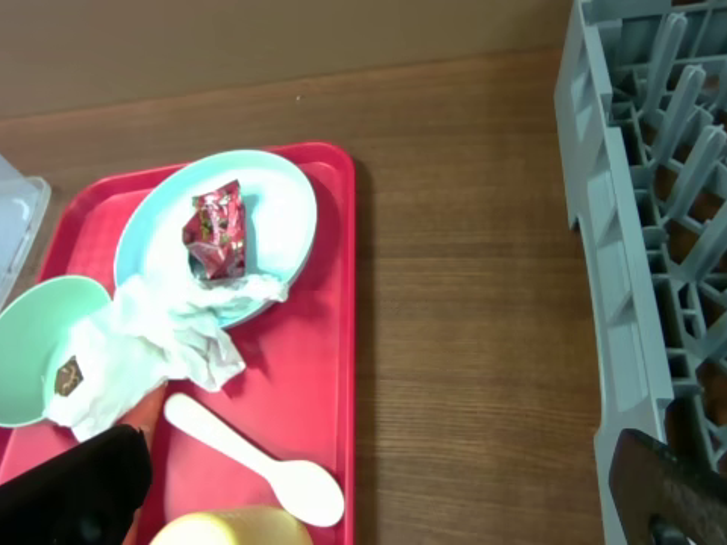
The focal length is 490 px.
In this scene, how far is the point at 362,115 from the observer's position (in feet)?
1.57

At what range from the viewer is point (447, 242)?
0.39 meters

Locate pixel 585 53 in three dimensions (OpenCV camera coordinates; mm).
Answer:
(151, -148, 326)

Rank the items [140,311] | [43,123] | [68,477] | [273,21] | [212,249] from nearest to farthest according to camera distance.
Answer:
[68,477] → [140,311] → [212,249] → [273,21] → [43,123]

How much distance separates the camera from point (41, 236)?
0.50 metres

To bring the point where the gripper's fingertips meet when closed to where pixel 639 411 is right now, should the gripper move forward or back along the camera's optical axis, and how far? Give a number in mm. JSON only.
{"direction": "forward", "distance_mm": 128}

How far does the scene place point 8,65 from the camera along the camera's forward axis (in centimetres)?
54.9

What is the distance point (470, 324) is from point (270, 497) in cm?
17.8

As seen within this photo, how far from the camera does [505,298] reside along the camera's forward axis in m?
0.35

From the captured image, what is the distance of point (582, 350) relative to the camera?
32.3 cm

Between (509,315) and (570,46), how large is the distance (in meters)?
0.21

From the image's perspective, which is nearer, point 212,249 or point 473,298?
point 473,298

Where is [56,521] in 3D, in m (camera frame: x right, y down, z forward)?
(-0.044, 0.036, 0.071)

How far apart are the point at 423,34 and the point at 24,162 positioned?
1.547ft

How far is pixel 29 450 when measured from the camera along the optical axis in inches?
15.06

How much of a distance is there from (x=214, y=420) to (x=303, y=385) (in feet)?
0.22

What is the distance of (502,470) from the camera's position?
30.0cm

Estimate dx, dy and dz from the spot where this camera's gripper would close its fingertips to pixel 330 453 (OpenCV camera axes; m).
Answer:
(-0.024, 0.086, 0.232)

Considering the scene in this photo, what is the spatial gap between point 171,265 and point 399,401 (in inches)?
9.23

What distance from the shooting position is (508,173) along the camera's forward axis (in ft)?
1.33

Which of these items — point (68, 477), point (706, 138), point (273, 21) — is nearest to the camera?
point (68, 477)

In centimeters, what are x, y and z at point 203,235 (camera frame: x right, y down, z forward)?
(-13.2, -3.1, 41.0)

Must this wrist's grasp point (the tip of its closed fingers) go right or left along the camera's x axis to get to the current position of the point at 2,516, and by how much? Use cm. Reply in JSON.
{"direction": "left", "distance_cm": 4.7}

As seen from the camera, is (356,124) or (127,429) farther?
(356,124)

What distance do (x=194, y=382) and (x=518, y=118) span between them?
351 mm

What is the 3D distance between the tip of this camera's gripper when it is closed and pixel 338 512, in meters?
0.23

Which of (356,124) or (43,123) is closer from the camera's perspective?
(356,124)
